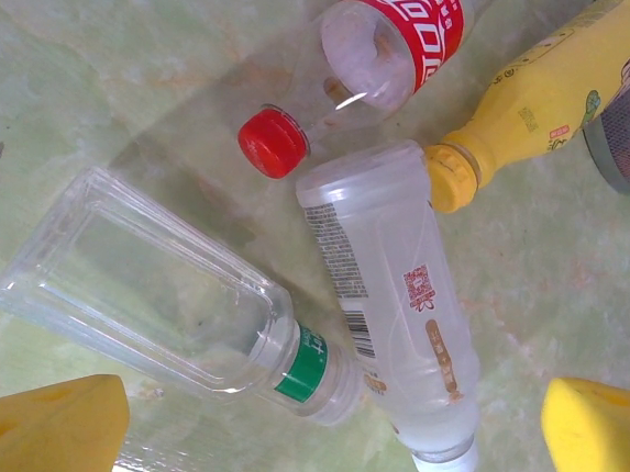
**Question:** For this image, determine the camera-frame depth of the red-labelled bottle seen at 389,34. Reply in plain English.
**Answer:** Estimated at 201 mm.

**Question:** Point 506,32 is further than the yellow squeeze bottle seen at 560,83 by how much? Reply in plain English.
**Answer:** That's about 66 mm.

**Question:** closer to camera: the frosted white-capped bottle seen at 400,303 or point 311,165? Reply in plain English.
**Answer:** The frosted white-capped bottle seen at 400,303 is closest.

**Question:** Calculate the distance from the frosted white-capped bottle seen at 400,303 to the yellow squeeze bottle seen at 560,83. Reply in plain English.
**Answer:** I get 177 mm.

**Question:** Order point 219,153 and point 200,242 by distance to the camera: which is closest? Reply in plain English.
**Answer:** Closer: point 200,242

